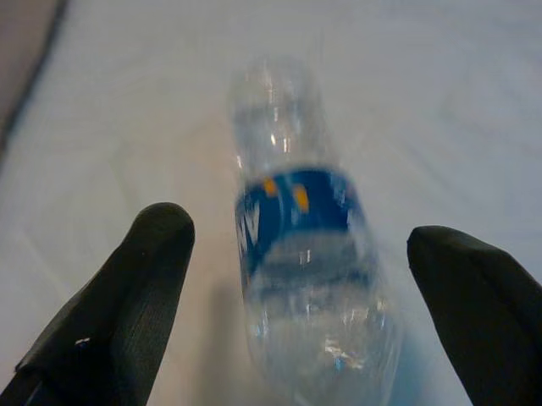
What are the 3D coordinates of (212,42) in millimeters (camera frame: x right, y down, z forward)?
(-53, -142, 300)

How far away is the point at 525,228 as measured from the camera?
0.591 feet

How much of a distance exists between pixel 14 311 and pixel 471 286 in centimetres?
22.4

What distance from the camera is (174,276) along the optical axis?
0.278 feet

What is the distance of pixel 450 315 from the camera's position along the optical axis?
0.272 ft

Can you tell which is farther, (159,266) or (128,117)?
(128,117)

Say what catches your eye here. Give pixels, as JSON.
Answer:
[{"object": "clear plastic water bottle", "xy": [292, 203]}]

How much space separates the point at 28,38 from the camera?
0.316 meters

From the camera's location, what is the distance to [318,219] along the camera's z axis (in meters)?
0.139

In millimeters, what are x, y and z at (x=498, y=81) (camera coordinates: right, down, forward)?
(154, -85, 234)

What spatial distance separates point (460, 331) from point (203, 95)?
238 mm

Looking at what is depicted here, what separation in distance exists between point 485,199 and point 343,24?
0.189m

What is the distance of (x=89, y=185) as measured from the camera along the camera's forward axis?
0.763 feet

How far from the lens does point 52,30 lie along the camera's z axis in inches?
13.71

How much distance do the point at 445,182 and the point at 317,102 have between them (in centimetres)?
10.0

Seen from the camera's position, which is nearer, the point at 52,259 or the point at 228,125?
the point at 52,259

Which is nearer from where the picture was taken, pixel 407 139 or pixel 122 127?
pixel 407 139

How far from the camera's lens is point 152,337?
72 mm
